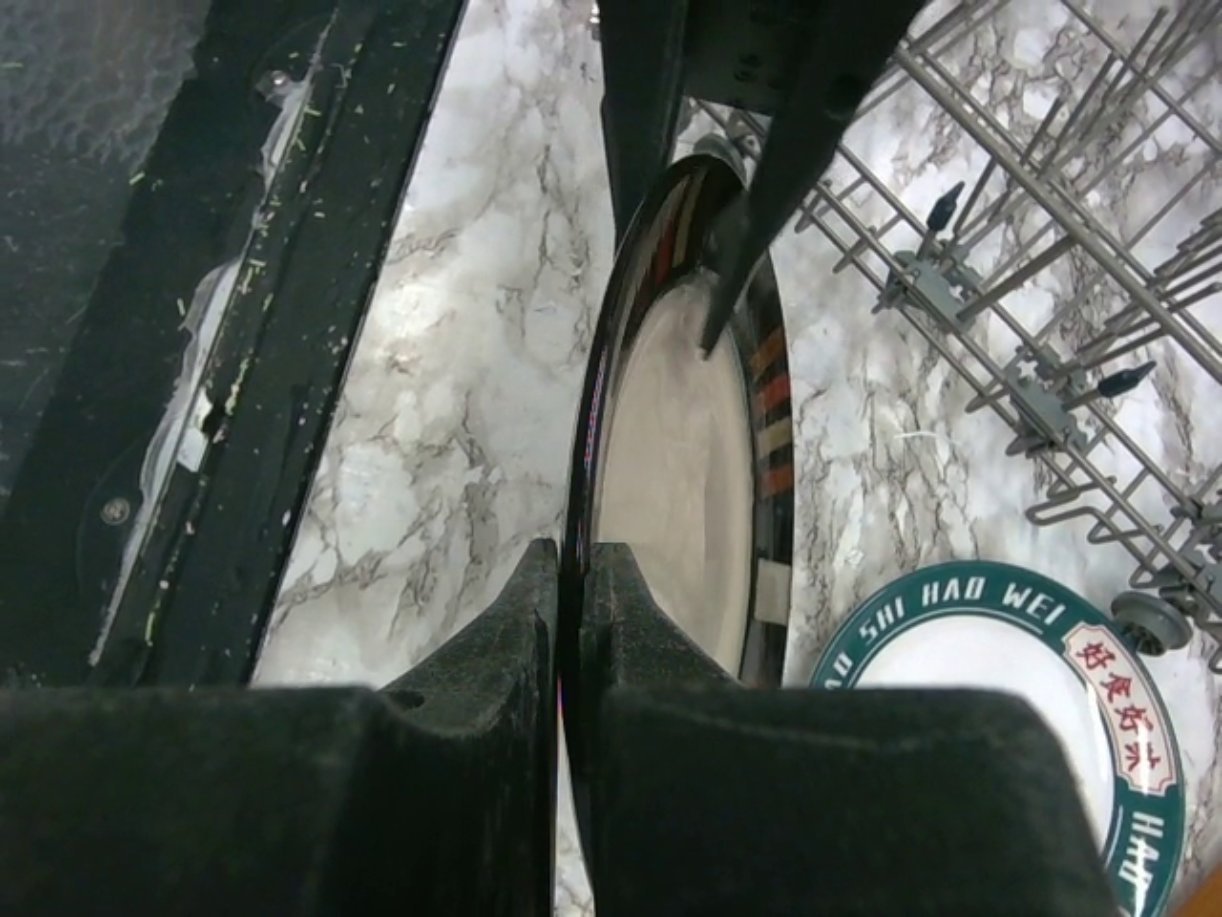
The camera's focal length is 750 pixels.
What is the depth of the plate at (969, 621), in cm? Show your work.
True size ≈ 18.3 cm
Edges: (880, 593), (1184, 814)
Size in pixels = √((1184 - 880)² + (814 - 593)²) = 376 px
Depth = focal length · true size / size in pixels = 750 · 18.3 / 376 = 36.5 cm
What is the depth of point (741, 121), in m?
0.373
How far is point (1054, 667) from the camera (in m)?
0.384
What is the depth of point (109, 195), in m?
0.376
